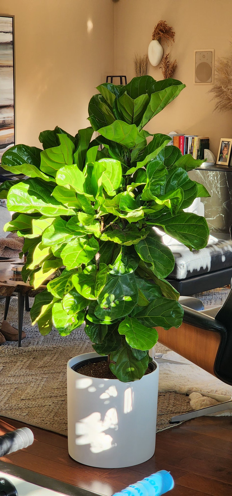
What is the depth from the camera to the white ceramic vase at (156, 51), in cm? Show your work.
Edge pixels: (155, 40), (155, 66)
Actual span across the view ≈ 31.6 cm
Span in the image = 66 − 40 = 26 px
Focal length ≈ 490 px
Depth = focal length × actual span / span in the image = 490 × 31.6 / 26 = 595.5 cm
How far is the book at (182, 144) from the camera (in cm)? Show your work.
Edge pixels: (183, 135), (182, 155)
Actual span across the view ≈ 22.2 cm
Span in the image = √((183 − 182)² + (155 − 135)²) = 20 px
Depth = focal length × actual span / span in the image = 490 × 22.2 / 20 = 543.9 cm
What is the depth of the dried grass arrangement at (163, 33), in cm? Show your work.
Edge pixels: (162, 20), (162, 43)
Actual span across the view ≈ 27.2 cm
Span in the image = 43 − 20 = 23 px
Depth = focal length × actual span / span in the image = 490 × 27.2 / 23 = 579.5 cm
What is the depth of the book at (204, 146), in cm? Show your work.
Edge pixels: (205, 138), (202, 159)
Actual span across the view ≈ 24.3 cm
Span in the image = √((205 − 202)² + (159 − 138)²) = 21 px
Depth = focal length × actual span / span in the image = 490 × 24.3 / 21 = 567.0 cm
